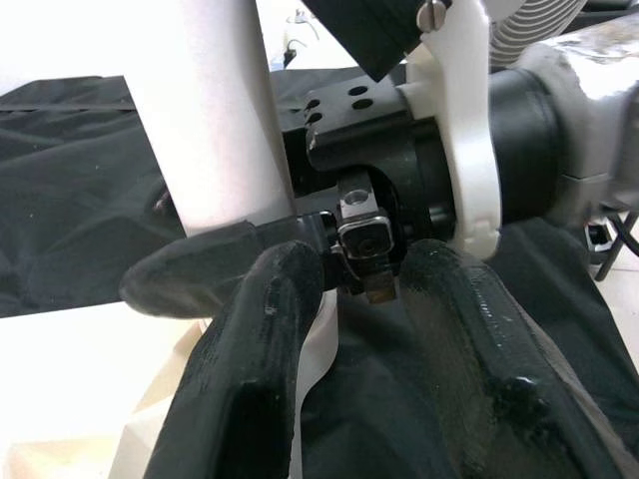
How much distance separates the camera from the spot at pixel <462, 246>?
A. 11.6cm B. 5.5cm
A

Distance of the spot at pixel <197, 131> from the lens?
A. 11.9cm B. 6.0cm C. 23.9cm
A

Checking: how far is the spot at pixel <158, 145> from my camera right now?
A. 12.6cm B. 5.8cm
A

